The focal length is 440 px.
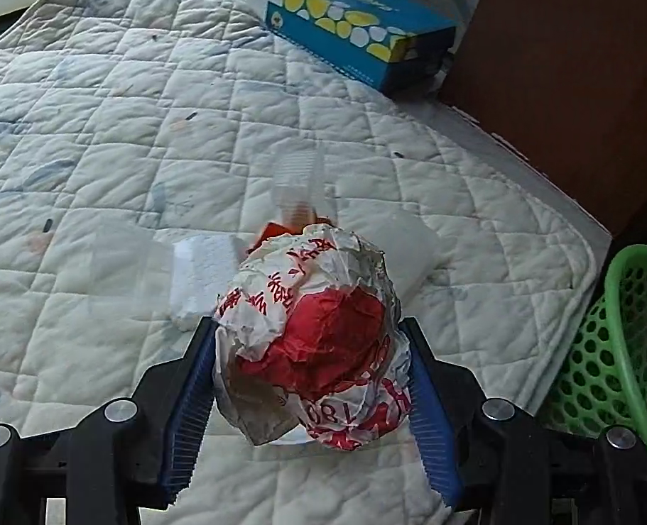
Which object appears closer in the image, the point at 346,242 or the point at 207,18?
the point at 346,242

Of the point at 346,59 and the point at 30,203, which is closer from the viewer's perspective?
the point at 30,203

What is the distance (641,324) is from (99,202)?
596 mm

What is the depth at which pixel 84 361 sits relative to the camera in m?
0.242

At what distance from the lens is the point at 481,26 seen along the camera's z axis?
44.6cm

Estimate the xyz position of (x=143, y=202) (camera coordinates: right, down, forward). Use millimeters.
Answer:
(-145, -46, 329)

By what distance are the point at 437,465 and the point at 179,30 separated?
0.590 m

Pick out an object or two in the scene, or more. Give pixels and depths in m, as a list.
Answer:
- crumpled red-and-white paper wrapper ball [314, 340]: 0.094 m
- white quilted bed cover [23, 191]: 0.303 m

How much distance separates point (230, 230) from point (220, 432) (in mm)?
156

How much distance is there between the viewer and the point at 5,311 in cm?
24.1

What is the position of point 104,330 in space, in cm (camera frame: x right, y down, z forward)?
(-14.2, 4.8, 25.8)

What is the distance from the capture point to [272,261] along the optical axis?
109mm

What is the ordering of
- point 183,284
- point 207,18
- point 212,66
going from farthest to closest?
point 207,18, point 212,66, point 183,284

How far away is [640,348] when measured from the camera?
1.451 ft

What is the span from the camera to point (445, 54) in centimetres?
55.5

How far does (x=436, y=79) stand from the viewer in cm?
58.7

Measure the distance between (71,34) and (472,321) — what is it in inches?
22.64

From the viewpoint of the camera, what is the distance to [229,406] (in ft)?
0.348
